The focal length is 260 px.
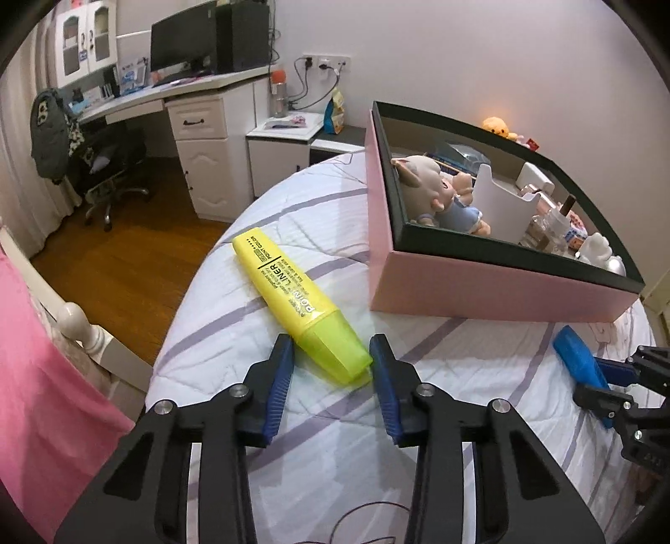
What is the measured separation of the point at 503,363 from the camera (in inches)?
4.70

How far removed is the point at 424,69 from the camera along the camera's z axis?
0.886m

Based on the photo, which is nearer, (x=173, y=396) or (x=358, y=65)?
(x=173, y=396)

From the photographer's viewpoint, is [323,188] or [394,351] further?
[323,188]

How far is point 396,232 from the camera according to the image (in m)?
0.107

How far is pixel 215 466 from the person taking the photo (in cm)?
4.6

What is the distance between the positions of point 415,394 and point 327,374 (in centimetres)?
4.8

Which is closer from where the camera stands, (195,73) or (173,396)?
(173,396)

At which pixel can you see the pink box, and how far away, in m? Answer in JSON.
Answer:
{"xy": [481, 293], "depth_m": 0.119}

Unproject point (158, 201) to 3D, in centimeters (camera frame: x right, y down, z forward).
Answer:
(-111.1, -48.0, 137.0)

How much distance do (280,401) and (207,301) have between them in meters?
0.076

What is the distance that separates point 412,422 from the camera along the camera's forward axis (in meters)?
0.066

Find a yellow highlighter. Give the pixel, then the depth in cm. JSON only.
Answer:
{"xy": [292, 301], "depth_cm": 11.9}

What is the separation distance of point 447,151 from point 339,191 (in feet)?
0.463

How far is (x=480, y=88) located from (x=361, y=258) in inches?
53.38

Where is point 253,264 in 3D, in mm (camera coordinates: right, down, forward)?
(-41, -6, 136)

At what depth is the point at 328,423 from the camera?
98mm

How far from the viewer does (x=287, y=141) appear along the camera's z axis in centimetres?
99.6

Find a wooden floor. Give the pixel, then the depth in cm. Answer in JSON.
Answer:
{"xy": [125, 251], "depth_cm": 108.6}

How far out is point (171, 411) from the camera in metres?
0.060
